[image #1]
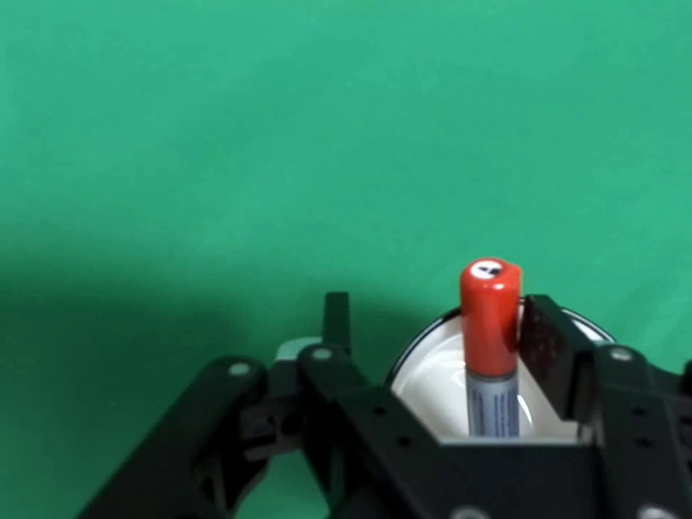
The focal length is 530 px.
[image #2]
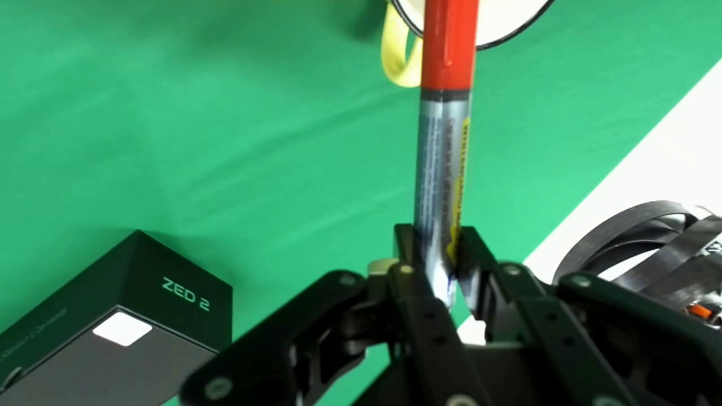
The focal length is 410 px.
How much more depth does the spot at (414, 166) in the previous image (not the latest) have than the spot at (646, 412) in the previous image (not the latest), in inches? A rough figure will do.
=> I'd say 7 inches.
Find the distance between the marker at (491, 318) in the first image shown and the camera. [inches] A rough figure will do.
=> About 6 inches from the camera.
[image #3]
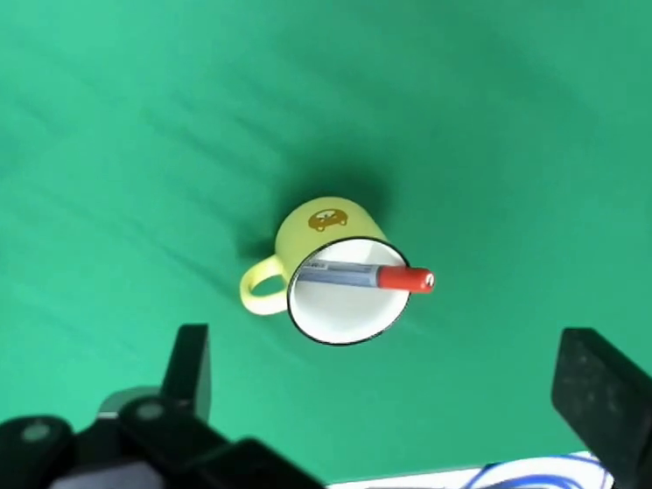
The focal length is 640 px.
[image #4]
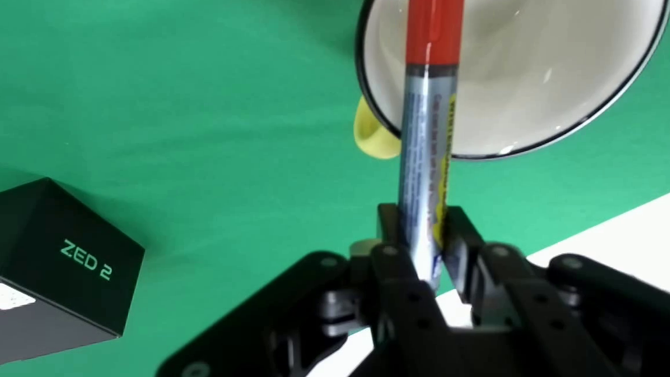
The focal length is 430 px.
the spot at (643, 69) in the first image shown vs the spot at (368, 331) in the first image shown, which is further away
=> The spot at (643, 69) in the first image shown is the more distant one.
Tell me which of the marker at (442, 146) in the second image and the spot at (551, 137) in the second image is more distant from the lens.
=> It's the spot at (551, 137) in the second image.
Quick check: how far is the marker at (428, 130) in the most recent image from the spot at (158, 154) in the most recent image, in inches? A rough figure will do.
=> It's about 8 inches.
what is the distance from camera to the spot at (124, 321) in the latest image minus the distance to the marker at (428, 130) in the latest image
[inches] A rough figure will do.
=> 8 inches farther.
